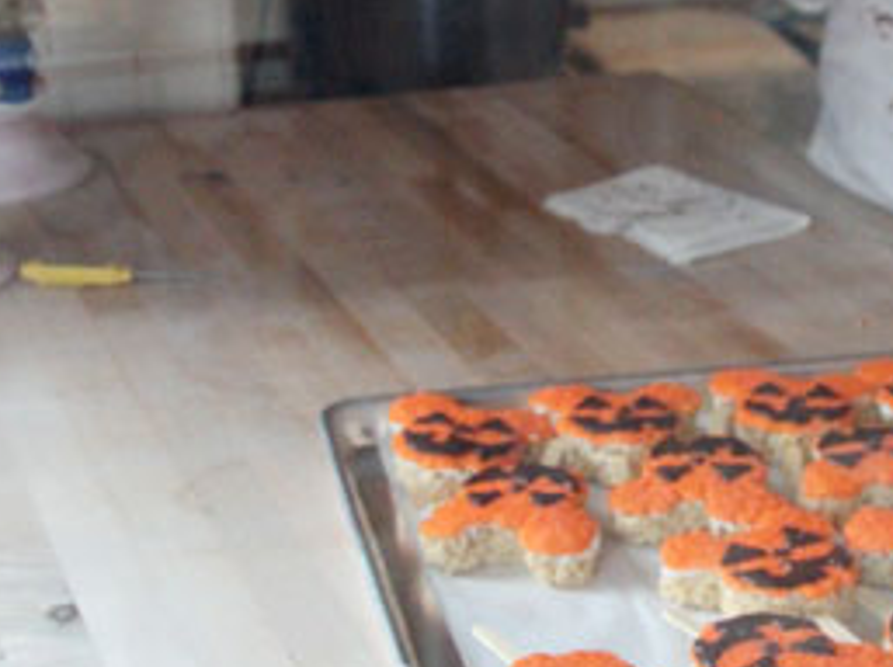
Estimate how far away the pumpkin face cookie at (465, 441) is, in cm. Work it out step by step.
Edge pixels: (385, 433), (547, 433)
True size ≈ 7.1 cm
Size in the image = 547 - 385 = 162 px
Focal length ≈ 2090 px
Distance from the camera = focal length × true size / size in the image = 2090 × 7.1 / 162 = 91.6 cm
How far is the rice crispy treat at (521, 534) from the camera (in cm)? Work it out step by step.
Edge pixels: (418, 522), (603, 545)
True size ≈ 7.4 cm
Size in the image = √((603 - 418)² + (545 - 522)²) = 186 px
Distance from the camera = focal length × true size / size in the image = 2090 × 7.4 / 186 = 83.2 cm
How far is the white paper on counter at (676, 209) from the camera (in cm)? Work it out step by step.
Edge pixels: (544, 202), (810, 224)
True size ≈ 16.5 cm
Size in the image = √((810 - 544)² + (224 - 202)²) = 267 px
Distance from the camera = focal length × true size / size in the image = 2090 × 16.5 / 267 = 129.2 cm
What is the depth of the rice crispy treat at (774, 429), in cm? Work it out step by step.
Edge pixels: (716, 403), (858, 403)
True size ≈ 6.5 cm
Size in the image = 858 - 716 = 142 px
Distance from the camera = focal length × true size / size in the image = 2090 × 6.5 / 142 = 95.7 cm
